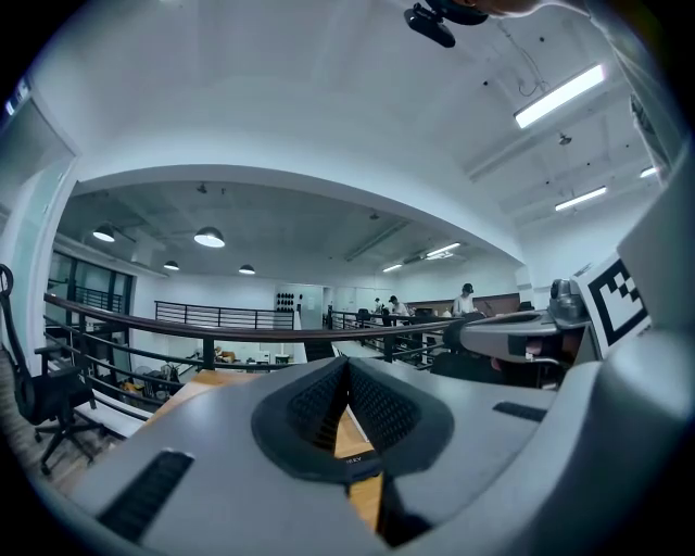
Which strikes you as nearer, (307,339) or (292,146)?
(307,339)

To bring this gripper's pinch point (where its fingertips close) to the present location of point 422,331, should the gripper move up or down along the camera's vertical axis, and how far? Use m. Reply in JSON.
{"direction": "down", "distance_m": 0.435}

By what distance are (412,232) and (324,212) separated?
7.718ft

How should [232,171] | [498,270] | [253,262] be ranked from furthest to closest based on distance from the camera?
[253,262]
[498,270]
[232,171]

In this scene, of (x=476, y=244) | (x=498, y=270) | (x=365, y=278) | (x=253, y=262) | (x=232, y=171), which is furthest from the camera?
(x=365, y=278)

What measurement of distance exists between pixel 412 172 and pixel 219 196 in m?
3.478

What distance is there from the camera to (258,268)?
508.8cm

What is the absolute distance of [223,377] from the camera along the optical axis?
0.634 meters

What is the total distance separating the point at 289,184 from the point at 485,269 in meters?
4.926

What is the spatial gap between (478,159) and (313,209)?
329.4cm

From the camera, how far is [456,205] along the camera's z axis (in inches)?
72.25

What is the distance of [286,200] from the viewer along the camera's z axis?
309.5 cm

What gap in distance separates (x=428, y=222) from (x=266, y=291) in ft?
17.419

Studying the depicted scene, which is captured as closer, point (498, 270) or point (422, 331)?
point (422, 331)

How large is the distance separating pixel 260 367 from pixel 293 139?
1782 mm

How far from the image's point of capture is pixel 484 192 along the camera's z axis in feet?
7.718

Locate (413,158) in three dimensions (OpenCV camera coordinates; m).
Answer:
(0.835, -1.470, 1.686)

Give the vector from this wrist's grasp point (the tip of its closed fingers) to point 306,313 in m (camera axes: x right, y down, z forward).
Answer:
(-1.496, 1.349, 6.046)

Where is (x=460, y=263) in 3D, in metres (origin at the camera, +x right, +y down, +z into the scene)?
(3.403, -0.402, 4.265)

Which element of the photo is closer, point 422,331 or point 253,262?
point 422,331

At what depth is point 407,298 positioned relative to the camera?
5.591 metres

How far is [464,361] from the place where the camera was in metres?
0.654

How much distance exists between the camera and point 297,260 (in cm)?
552.6

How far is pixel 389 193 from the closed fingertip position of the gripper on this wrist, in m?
1.584

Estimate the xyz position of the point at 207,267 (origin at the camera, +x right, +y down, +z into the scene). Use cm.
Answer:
(-444.1, -30.0, 441.2)

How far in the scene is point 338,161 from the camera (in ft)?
4.171

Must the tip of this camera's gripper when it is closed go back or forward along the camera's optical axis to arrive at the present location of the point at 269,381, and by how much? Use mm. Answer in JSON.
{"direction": "back", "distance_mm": 41}
